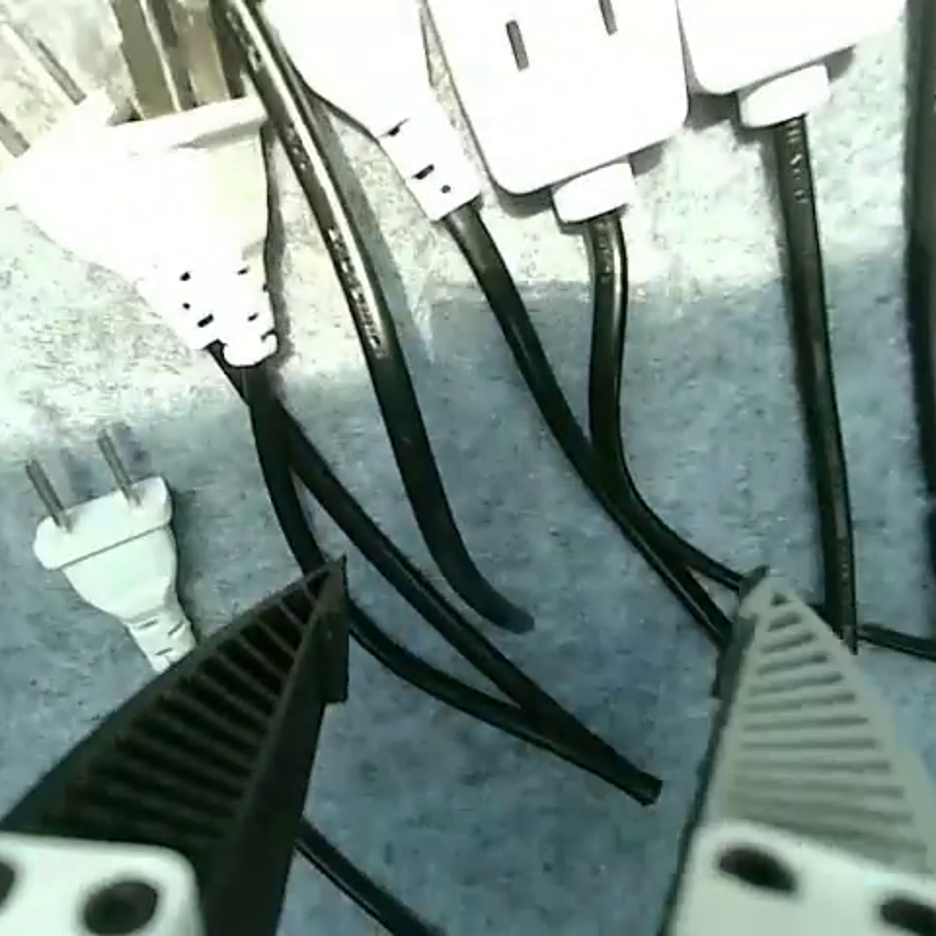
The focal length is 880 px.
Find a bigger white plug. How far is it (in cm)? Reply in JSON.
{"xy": [572, 86], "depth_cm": 11.8}
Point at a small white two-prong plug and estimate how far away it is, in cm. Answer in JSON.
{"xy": [112, 545], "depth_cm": 15.2}
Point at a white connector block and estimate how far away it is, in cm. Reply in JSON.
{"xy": [761, 49], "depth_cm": 11.6}
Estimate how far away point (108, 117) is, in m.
0.127
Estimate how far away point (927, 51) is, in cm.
12.7
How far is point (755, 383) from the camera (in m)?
0.152
